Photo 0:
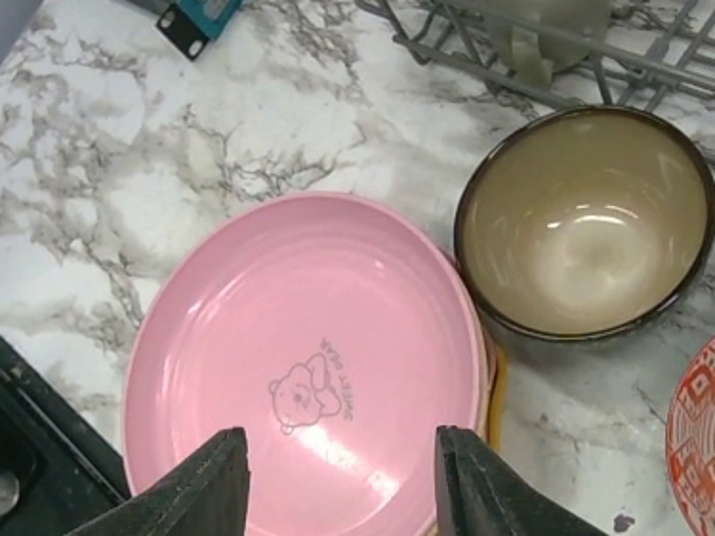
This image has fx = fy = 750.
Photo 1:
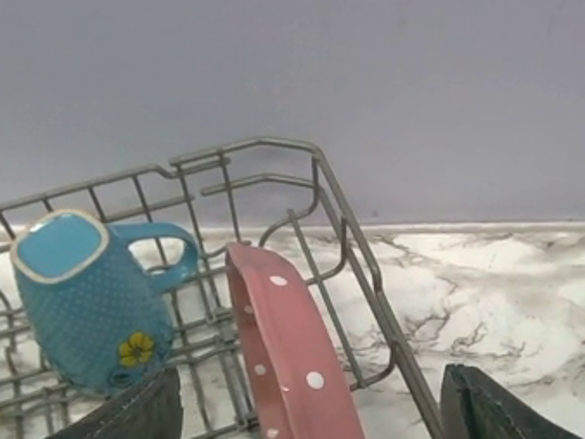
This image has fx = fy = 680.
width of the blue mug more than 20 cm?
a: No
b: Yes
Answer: a
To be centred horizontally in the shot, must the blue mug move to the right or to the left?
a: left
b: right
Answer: b
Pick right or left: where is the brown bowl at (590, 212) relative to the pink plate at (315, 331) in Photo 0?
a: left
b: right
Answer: b
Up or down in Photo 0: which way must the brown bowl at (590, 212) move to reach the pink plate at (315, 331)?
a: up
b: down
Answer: b
